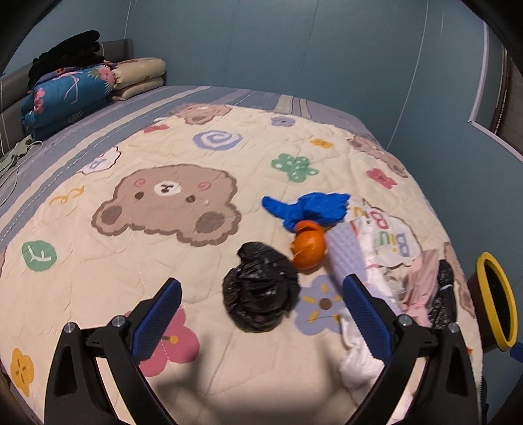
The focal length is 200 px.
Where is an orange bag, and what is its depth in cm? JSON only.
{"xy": [308, 248], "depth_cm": 22.4}
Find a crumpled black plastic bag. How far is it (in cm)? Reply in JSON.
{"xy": [260, 291], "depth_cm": 16.0}
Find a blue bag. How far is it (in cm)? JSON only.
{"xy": [309, 207], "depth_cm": 27.3}
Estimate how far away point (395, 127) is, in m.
1.254
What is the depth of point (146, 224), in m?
0.239
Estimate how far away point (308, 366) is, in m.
0.147
